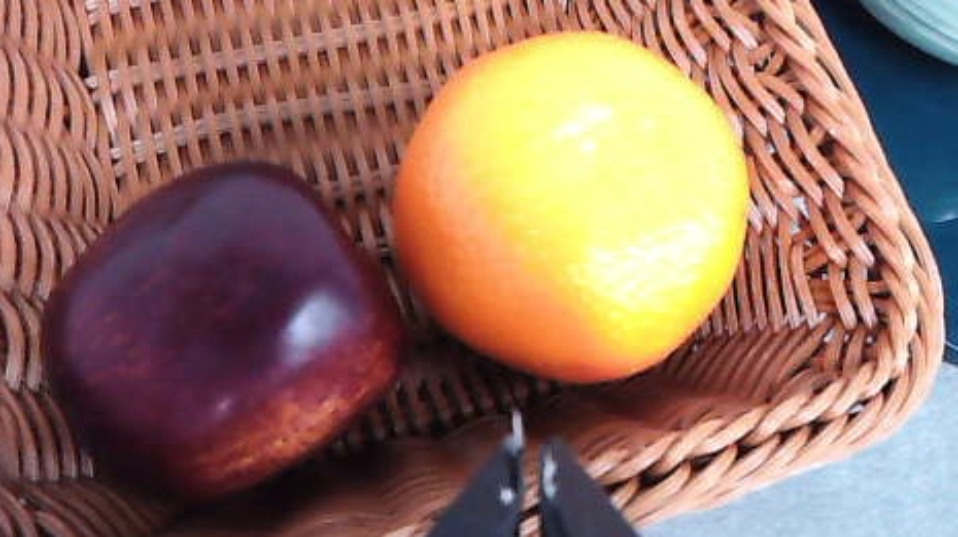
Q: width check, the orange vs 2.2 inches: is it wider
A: yep
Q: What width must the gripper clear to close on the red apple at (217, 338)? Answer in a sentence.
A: I'd put it at 2.3 inches.
